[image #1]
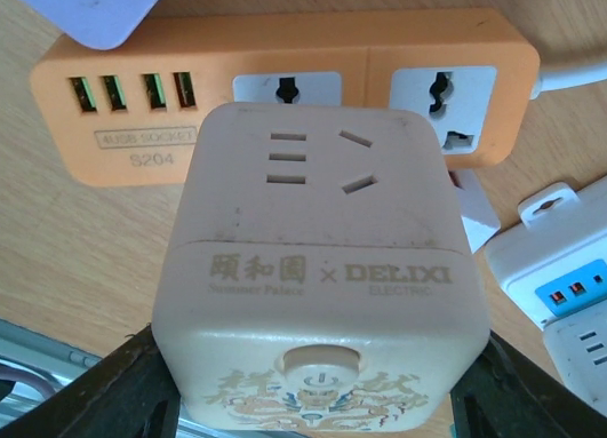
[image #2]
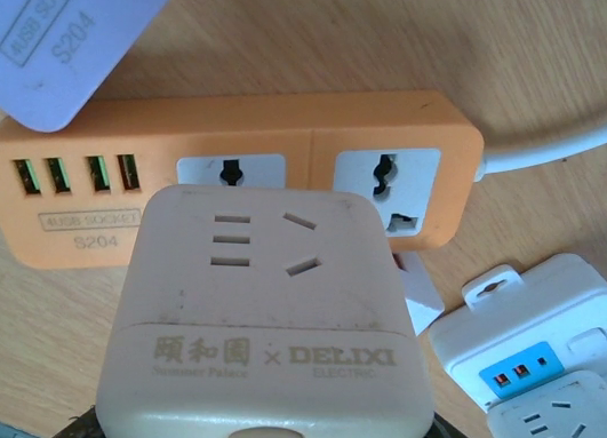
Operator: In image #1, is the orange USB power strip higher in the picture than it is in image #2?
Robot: yes
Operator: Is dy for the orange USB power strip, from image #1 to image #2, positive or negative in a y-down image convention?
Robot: positive
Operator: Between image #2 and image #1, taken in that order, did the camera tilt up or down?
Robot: down
